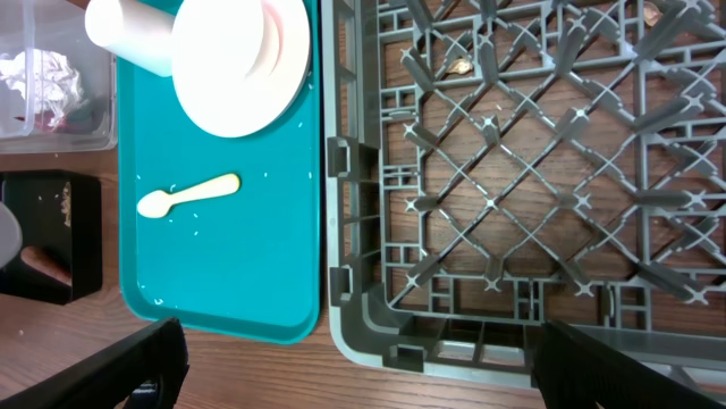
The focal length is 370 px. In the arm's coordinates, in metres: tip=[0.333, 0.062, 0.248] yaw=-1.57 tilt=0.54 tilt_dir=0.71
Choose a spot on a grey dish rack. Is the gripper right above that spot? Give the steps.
Grey dish rack: pixel (442, 340)
Going straight down, the gripper lands at: (462, 235)
Gap right in the image ≈ -0.008 m
Gap up in the image ≈ -0.076 m
Image right, in the arm's axes = (cos(yaw), sin(yaw)) = (cos(-1.57), sin(-1.57)) = (0.001, -1.000)
Image up, in the arm's axes = (-sin(yaw), cos(yaw)) = (1.000, 0.001)
Move = gap right · image right + gap up · image up = -0.008 · (0.001, -1.000) + (-0.076) · (1.000, 0.001) = (-0.076, 0.008) m
New position = tip + move = (0.333, 0.062) + (-0.076, 0.008) = (0.257, 0.070) m
Length of the move = √((-0.076)² + 0.008²) = 0.076 m
Lined up (within 0.02 m)? 0.076 ≥ 0.02, so no
